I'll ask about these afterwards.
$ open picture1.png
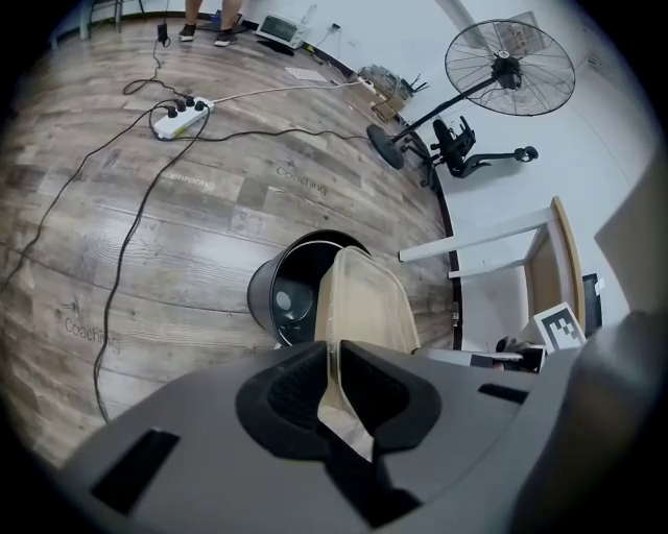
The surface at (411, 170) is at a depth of 1317 millimeters.
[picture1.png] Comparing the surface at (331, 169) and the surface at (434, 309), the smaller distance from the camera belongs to the surface at (331, 169).
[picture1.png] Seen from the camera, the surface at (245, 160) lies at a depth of 446 millimeters.
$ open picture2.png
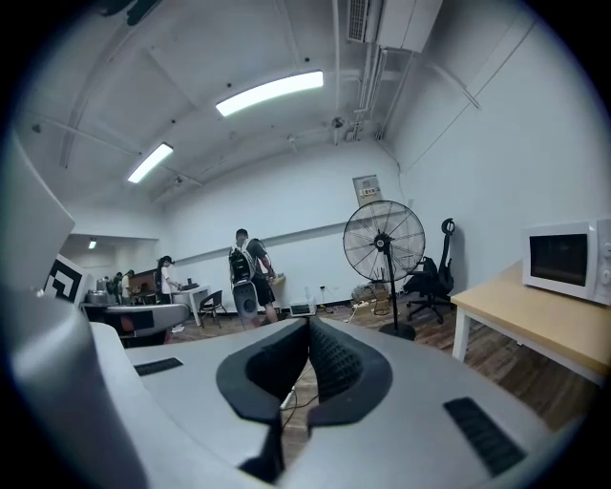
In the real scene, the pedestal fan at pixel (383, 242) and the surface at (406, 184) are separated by 1802 millimeters, point to point.
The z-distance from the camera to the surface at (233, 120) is 1769 millimeters.
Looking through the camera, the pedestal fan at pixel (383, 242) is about 1368 millimeters away.
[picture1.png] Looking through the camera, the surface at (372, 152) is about 925 millimeters away.
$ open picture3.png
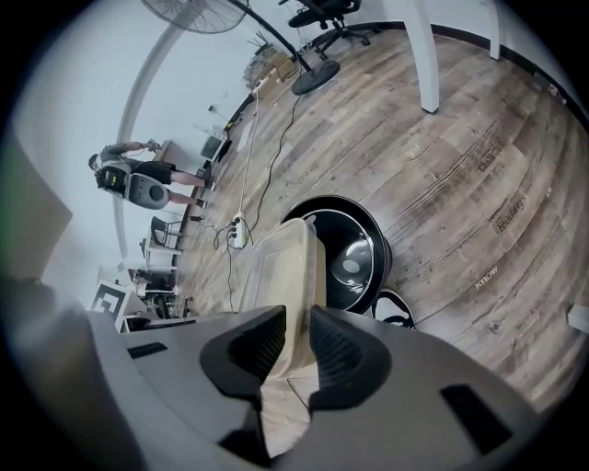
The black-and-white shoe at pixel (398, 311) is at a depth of 309 millimeters.
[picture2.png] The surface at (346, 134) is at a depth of 2399 millimeters.
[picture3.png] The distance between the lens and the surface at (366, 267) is 400 millimeters.
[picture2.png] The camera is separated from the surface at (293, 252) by 2721 millimeters.
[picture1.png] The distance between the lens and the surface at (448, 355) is 126 millimeters.
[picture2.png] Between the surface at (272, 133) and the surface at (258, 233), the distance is 1914 millimeters.
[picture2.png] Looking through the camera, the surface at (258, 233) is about 2798 millimeters away.
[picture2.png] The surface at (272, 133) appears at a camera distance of 2214 millimeters.
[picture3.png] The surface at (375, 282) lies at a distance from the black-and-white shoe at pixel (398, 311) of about 235 millimeters.
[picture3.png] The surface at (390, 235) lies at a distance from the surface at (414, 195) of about 150 millimeters.
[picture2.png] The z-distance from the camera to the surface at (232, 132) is 1977 millimeters.
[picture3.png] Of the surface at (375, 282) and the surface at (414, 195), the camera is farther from the surface at (414, 195).
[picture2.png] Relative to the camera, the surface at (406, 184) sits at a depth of 2306 millimeters.
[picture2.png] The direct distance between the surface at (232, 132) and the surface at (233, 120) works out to 238 millimeters.
